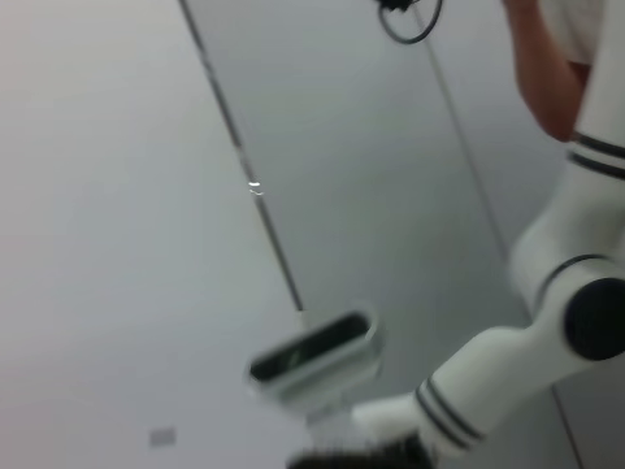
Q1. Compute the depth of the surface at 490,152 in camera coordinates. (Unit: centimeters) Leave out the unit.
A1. 140.9

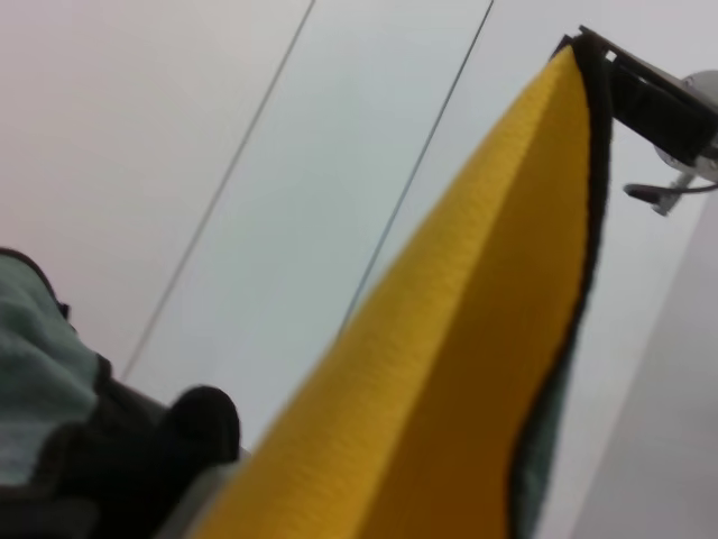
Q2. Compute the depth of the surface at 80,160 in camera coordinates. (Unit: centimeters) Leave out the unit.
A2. 49.8

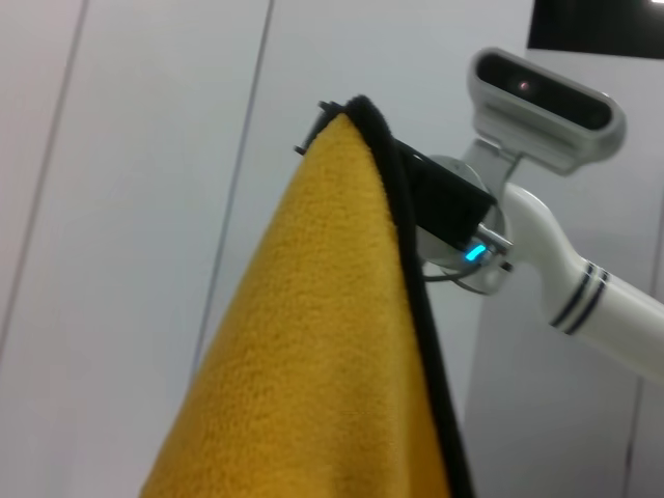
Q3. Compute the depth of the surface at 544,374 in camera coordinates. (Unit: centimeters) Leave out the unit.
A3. 131.8

